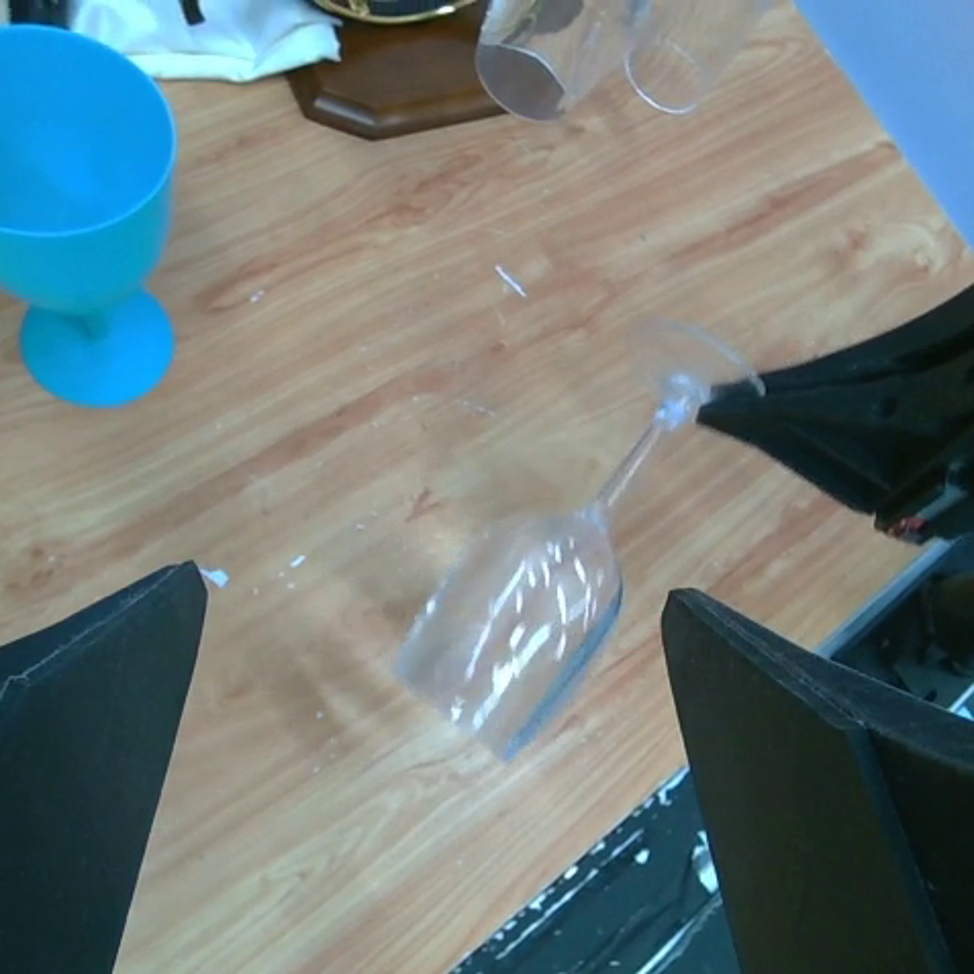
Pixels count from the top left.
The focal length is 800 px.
The blue cup is the destination. Which way should the white cloth at (248,39) be pushed: left or right?
Answer:
left
Would the gripper's fingertips stop short of the white cloth at (248,39) on a forward move of 200 millimetres? (yes/no)
Answer:
yes
Using the blue cup as the baseline, is the white cloth at (248,39) farther from the camera or closer to it?
Answer:
farther
